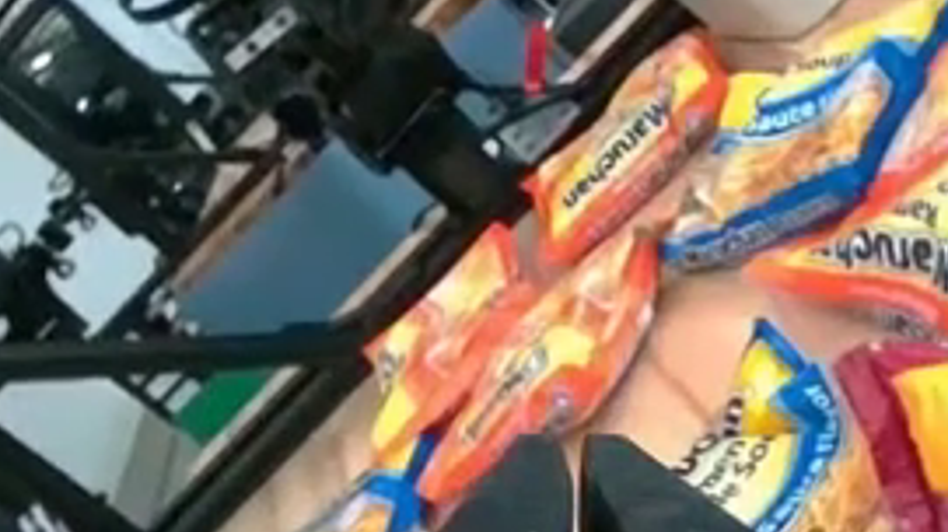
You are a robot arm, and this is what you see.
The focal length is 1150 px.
Question: what depth is the blue-and-yellow noodle packet at x=813, y=117 at
Answer in inches. A rough figure will do.
Answer: 18 inches

Question: What is the true length of the orange packet at x=603, y=180, not its size in pixels, in inches? A rough figure will do.
Answer: 5 inches

Question: What's the depth of the orange packet at x=603, y=180 in this frame, in inches? A rough figure will do.
Answer: 24 inches

